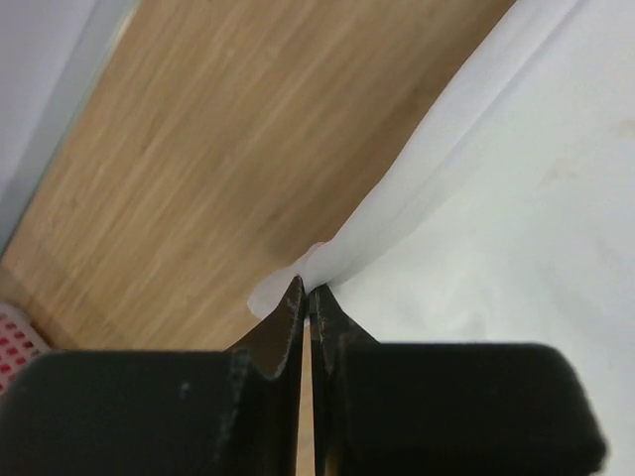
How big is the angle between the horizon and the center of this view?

67°

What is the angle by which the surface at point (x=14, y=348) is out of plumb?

10°

